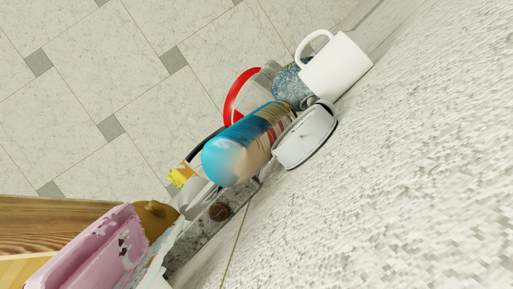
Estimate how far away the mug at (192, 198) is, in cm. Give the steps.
Edge pixels: (212, 182), (185, 218)
Physical size ≈ 10.0 cm
Size in pixels = √((212 − 185)² + (218 − 182)²) = 45 px
Focal length ≈ 370 px
Depth = focal length × physical size / size in pixels = 370 × 10.0 / 45 = 82.2 cm
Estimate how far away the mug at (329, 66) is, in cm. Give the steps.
Edge pixels: (305, 37), (352, 86)
Physical size ≈ 10.6 cm
Size in pixels = √((352 − 305)² + (86 − 37)²) = 68 px
Depth = focal length × physical size / size in pixels = 370 × 10.6 / 68 = 57.7 cm
